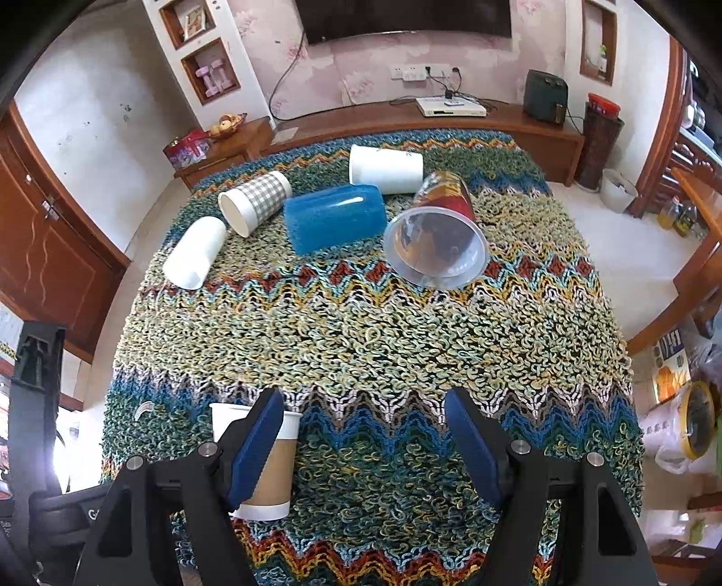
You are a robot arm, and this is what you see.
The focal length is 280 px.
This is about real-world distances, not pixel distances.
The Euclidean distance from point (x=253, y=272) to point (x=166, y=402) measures 19 centimeters.
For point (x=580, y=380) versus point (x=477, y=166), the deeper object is point (x=477, y=166).
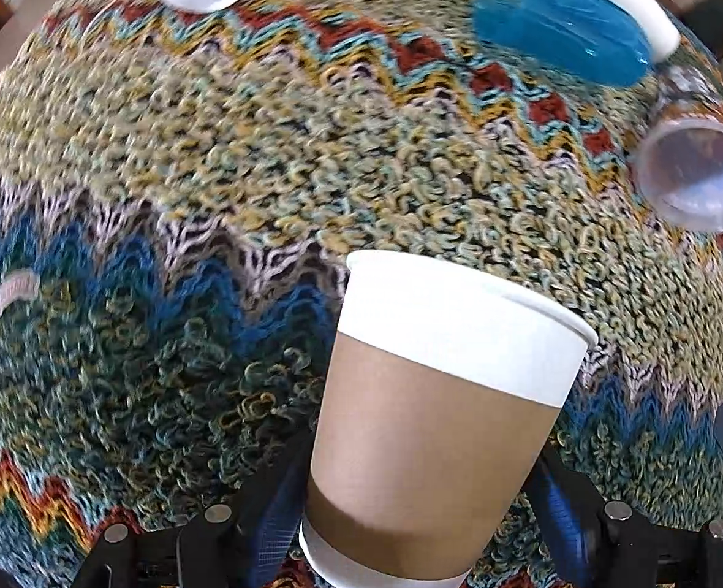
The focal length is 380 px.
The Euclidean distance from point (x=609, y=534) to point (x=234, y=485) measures 13 centimeters.
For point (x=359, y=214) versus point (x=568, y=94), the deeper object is point (x=568, y=94).
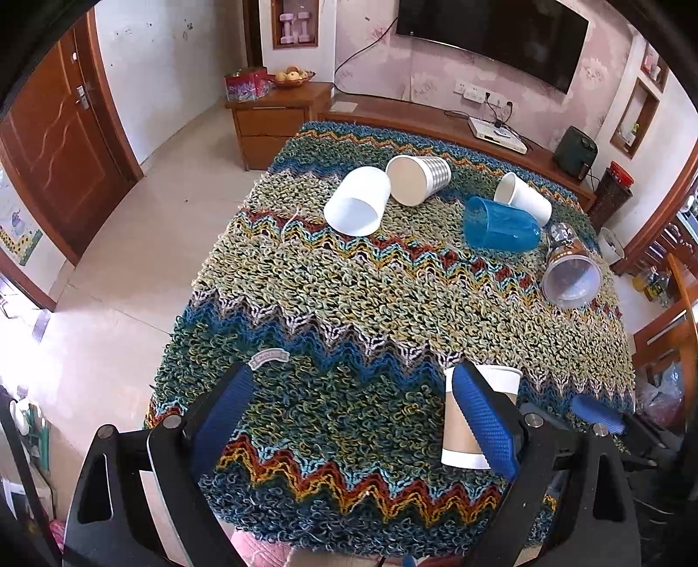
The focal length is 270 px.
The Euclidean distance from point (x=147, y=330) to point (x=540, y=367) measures 127 centimeters.
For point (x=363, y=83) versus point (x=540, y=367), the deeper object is point (x=363, y=83).
